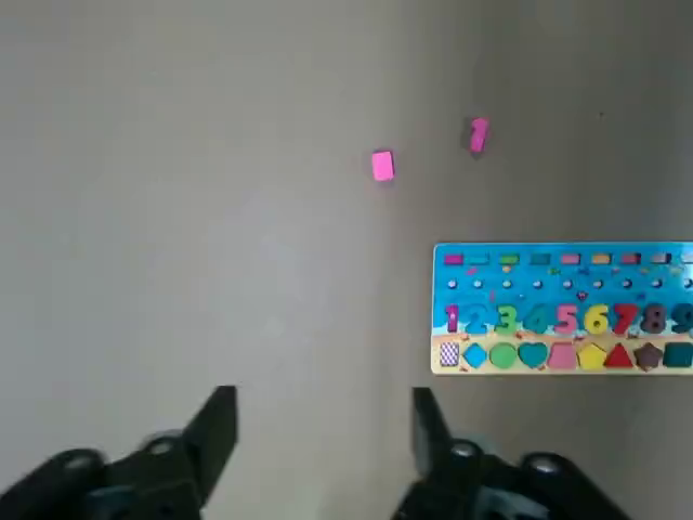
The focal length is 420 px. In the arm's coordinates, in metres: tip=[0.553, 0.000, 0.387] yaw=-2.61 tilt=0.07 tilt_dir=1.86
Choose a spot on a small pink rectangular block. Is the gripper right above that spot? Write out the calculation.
Small pink rectangular block: at (383, 163)
Spot straight below the gripper: (351, 248)
Error right in the image ≈ 0.040 m
Error up in the image ≈ 0.105 m
Image right, in the arm's axes = (cos(yaw), sin(yaw)) = (cos(-2.61), sin(-2.61)) = (-0.862, -0.507)
Image up, in the arm's axes = (-sin(yaw), cos(yaw)) = (0.507, -0.862)
Move = error right × image right + error up × image up = 0.040 × (-0.862, -0.507) + 0.105 × (0.507, -0.862) = (0.019, -0.111) m
Target = tip + move = (0.553, 0.000) + (0.019, -0.111) = (0.572, -0.111) m
Length of the move = √(0.019² + (-0.111)²) = 0.113 m
Lined up (within 0.02 m)? 0.113 ≥ 0.02, so no
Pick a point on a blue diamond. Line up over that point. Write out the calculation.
Blue diamond: at (474, 354)
Spot straight below the gripper: (351, 248)
Error right in the image ≈ 0.162 m
Error up in the image ≈ -0.141 m
Image right, in the arm's axes = (cos(yaw), sin(yaw)) = (cos(-2.61), sin(-2.61)) = (-0.862, -0.507)
Image up, in the arm's axes = (-sin(yaw), cos(yaw)) = (0.507, -0.862)
Move = error right × image right + error up × image up = 0.162 × (-0.862, -0.507) + (-0.141) × (0.507, -0.862) = (-0.211, 0.039) m
Target = tip + move = (0.553, 0.000) + (-0.211, 0.039) = (0.342, 0.039) m
Length of the move = √((-0.211)² + 0.039²) = 0.215 m
Already lined up (within 0.02 m)? 0.215 ≥ 0.02, so no
